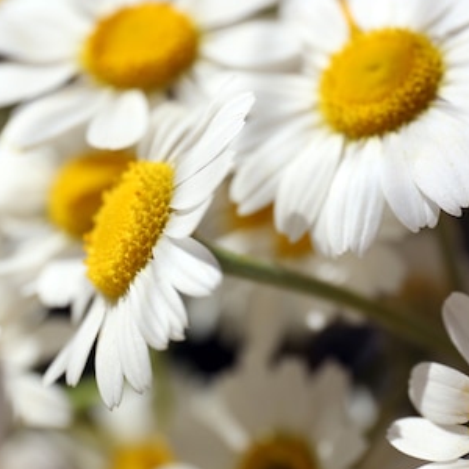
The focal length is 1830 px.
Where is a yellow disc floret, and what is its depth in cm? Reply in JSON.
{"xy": [128, 227], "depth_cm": 16.5}
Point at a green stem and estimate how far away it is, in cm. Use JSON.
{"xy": [338, 297], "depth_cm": 16.8}
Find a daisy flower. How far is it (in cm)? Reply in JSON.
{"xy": [394, 102], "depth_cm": 17.2}
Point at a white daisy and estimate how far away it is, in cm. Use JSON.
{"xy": [128, 38], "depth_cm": 19.2}
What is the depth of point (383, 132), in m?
0.17
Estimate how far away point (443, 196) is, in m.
0.16
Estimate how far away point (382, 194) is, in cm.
16.5
